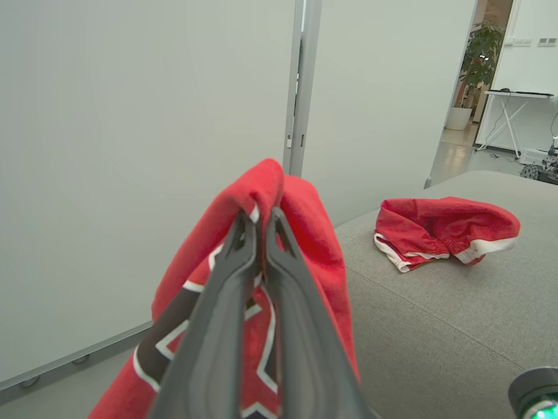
I need the width of the red garment at (x=428, y=228). Give it in meters. Just the number. 0.099
